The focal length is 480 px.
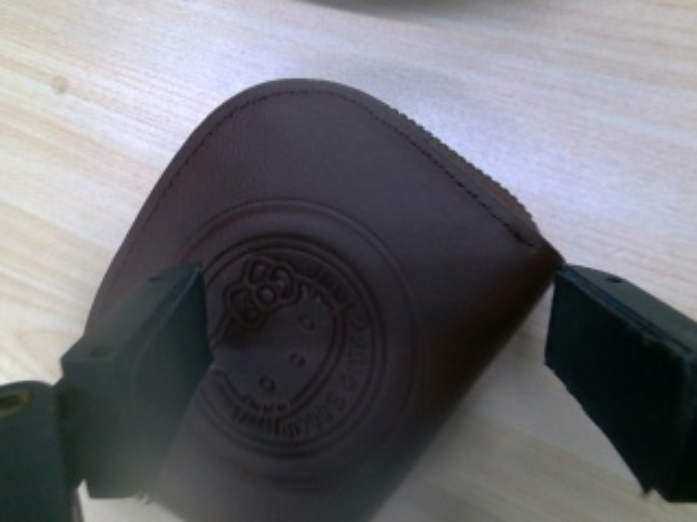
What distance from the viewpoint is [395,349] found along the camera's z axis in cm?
10.1

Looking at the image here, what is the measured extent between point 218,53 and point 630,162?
4.51 inches

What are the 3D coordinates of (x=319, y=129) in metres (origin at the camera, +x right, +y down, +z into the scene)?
(-0.006, -0.029, 0.103)

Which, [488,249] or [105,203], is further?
[105,203]

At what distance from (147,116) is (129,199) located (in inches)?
1.01

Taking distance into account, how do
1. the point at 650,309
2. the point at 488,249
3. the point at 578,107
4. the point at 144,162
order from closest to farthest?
the point at 650,309
the point at 488,249
the point at 578,107
the point at 144,162

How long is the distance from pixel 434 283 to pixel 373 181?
0.99 inches

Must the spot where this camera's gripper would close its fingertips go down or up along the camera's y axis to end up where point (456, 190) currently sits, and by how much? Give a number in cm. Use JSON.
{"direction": "up", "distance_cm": 2.1}

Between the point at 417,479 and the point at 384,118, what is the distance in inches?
3.69

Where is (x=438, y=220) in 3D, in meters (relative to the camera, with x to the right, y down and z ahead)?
(0.019, -0.008, 0.099)

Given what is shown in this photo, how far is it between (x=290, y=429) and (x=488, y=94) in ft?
0.316

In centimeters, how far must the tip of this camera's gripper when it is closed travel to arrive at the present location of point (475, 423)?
4.7

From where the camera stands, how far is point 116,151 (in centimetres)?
14.3

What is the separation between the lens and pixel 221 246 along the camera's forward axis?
0.109 meters

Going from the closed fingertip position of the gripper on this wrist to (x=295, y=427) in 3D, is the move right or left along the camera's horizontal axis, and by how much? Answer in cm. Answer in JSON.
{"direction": "left", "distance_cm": 1.7}

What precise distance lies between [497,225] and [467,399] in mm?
52

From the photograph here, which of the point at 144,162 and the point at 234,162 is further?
the point at 144,162

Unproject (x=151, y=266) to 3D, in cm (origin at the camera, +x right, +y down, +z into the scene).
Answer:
(-4.8, 0.1, 11.3)

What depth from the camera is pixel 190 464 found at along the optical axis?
0.110m

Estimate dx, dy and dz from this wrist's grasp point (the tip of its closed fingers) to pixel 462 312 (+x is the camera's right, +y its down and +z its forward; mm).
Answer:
(18, 4, -13)

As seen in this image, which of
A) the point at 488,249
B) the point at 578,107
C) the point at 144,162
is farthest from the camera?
the point at 144,162

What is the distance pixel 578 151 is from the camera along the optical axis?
12.0cm

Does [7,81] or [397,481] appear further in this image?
[7,81]

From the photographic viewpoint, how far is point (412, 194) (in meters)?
0.100

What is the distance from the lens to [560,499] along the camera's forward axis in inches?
4.76

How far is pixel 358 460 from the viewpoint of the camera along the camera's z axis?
0.334ft

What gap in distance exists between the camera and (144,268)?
0.370ft
